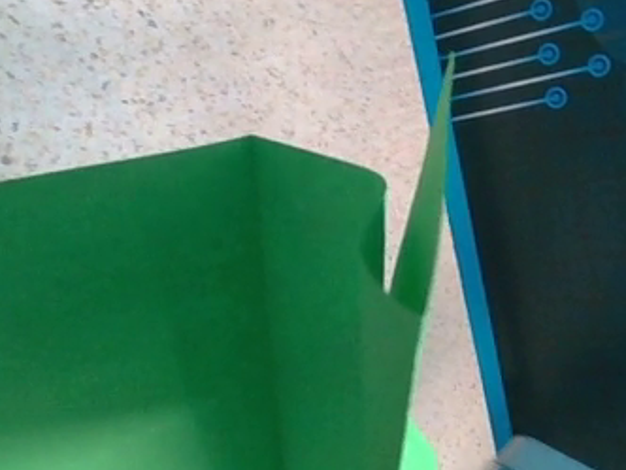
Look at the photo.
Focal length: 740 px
| depth to point (553, 67) | 62.5 cm. |
| point (49, 68)-point (474, 85) closer to camera | Point (49, 68). |
| point (27, 168) depth estimate | 29.6 cm. |
| more distant: point (500, 235) or point (349, 150) | Point (500, 235). |
| est. distance point (49, 68) to point (474, 85) | 44.0 cm. |
